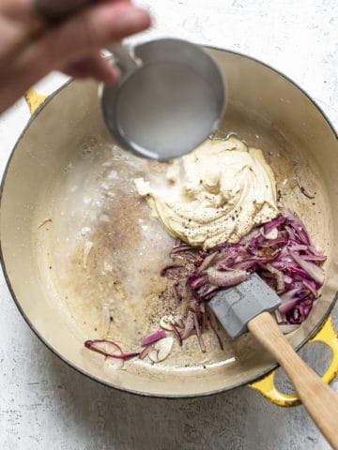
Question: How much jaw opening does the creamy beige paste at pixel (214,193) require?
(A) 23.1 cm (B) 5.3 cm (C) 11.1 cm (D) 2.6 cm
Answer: C

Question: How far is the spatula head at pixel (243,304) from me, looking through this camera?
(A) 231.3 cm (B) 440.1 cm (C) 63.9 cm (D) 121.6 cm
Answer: C

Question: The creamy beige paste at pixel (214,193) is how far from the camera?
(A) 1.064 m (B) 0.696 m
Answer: B

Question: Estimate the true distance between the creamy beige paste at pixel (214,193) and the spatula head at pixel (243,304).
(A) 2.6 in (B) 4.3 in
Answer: B

